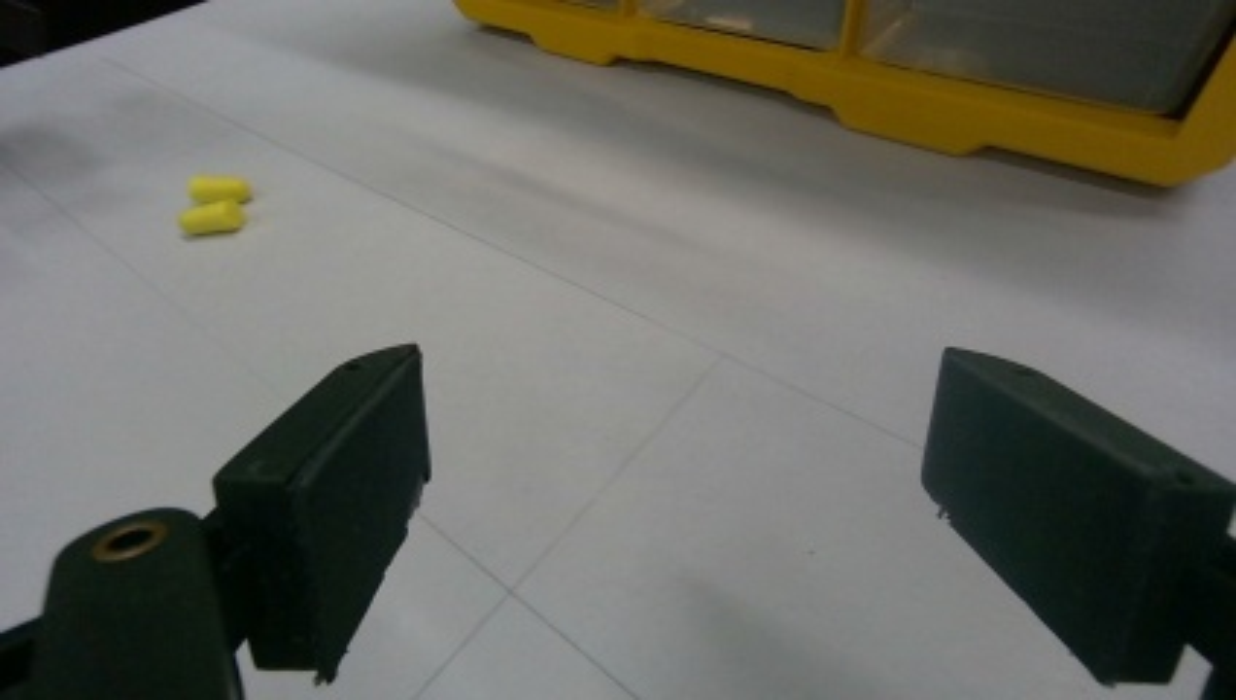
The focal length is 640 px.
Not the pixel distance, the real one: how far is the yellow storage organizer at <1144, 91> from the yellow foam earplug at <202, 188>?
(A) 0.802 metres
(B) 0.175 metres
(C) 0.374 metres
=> (C) 0.374 metres
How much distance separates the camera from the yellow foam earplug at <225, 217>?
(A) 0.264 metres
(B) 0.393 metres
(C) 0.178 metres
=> (A) 0.264 metres
